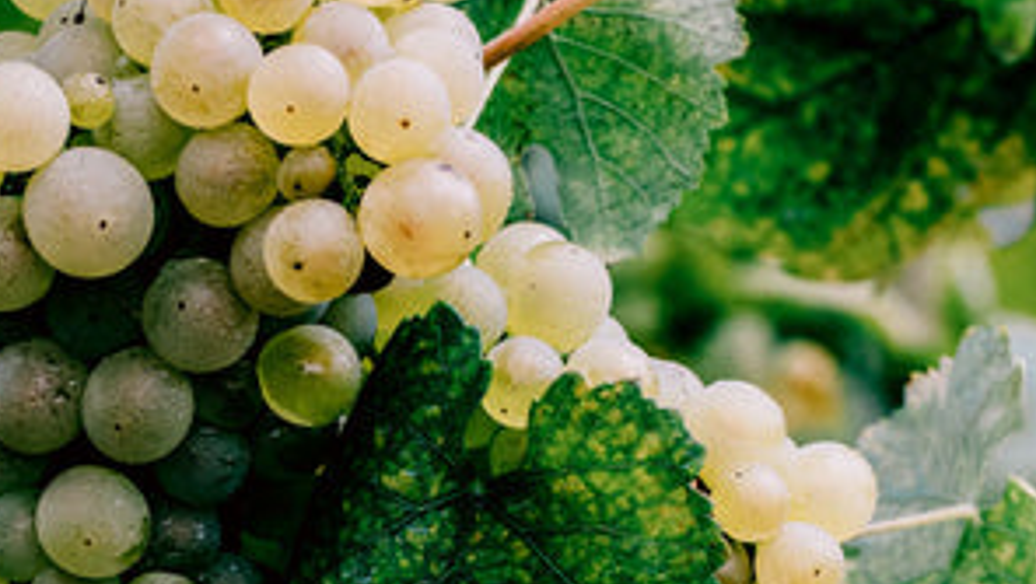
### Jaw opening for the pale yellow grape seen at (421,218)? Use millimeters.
14 mm

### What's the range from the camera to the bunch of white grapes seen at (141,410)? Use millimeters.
365 mm

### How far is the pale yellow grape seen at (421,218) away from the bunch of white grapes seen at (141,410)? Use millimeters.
43 mm

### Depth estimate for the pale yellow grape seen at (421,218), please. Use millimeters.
354 mm

